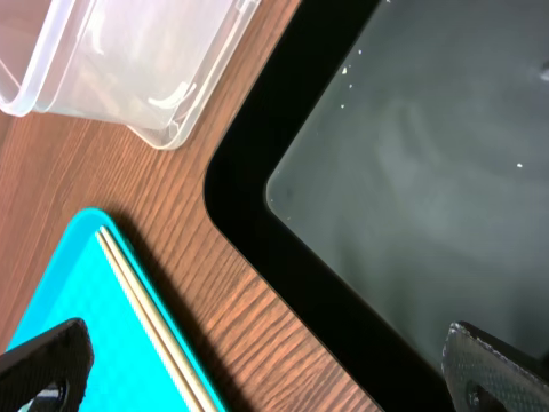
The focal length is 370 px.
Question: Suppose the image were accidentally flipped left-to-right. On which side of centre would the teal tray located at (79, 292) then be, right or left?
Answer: right

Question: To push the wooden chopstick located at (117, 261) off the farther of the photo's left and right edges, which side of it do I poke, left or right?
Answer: left

